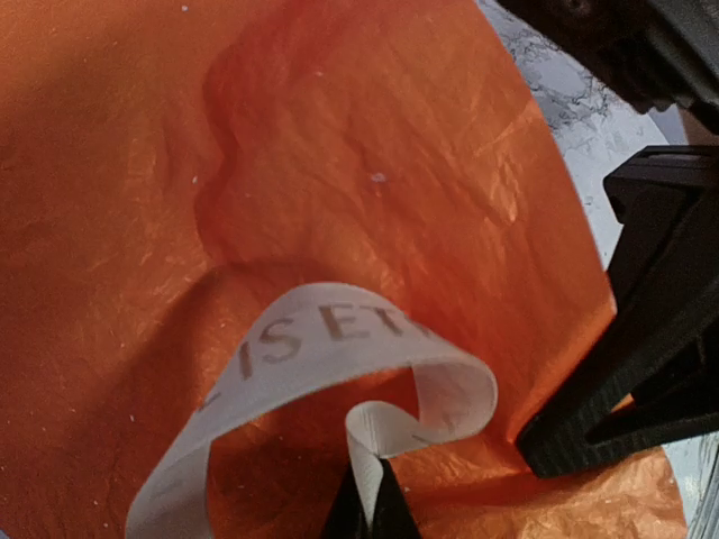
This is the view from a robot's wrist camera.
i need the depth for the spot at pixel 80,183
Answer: 106 millimeters
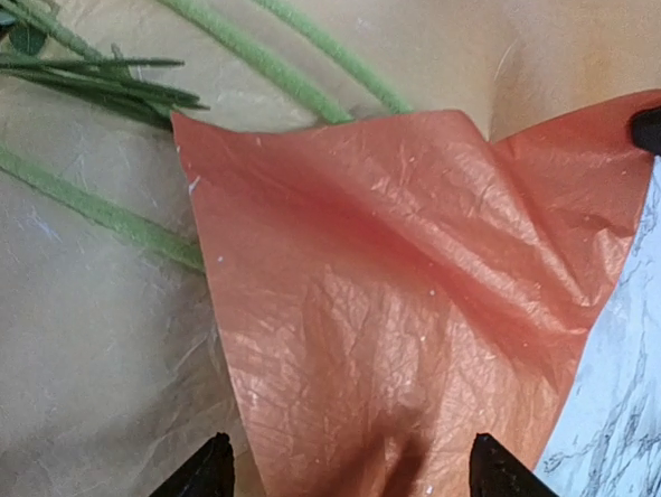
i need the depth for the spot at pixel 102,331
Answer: 104 millimeters
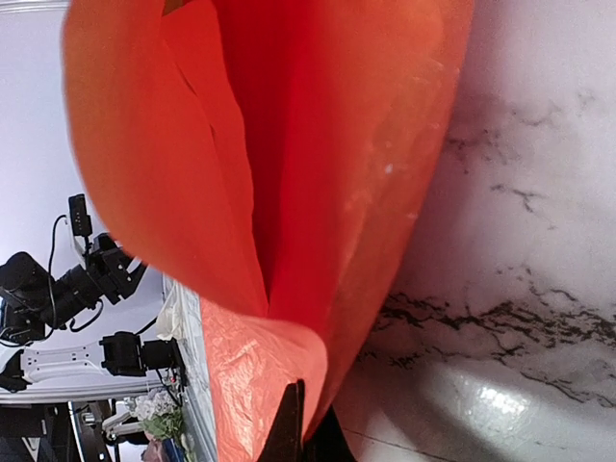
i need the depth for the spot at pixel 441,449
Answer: 72 millimeters
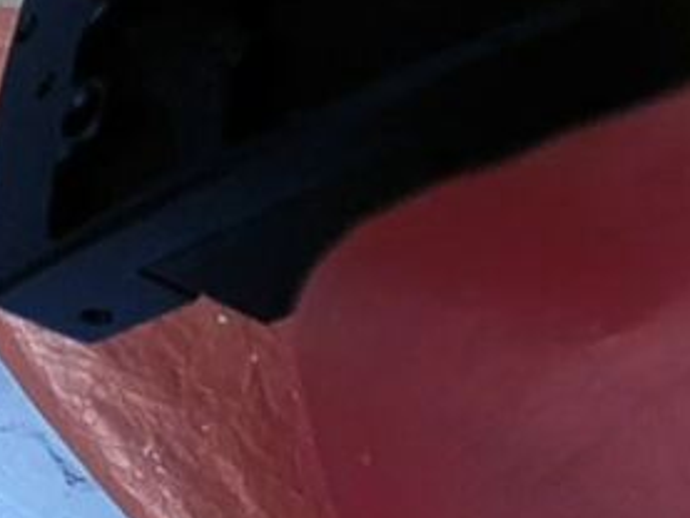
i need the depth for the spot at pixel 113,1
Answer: 76 millimeters
